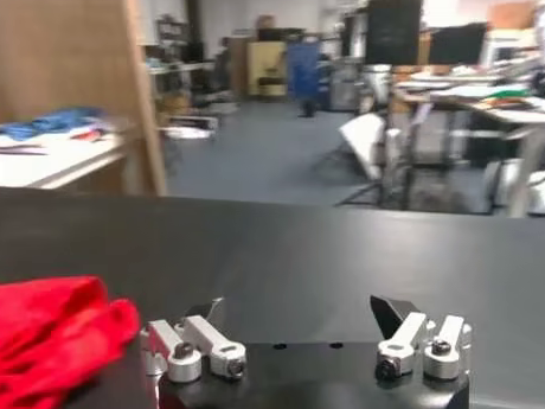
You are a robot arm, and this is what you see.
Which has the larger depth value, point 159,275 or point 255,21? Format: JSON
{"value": "point 255,21"}
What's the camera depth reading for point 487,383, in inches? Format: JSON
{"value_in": 11.9}
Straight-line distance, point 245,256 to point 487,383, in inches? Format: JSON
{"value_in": 11.3}
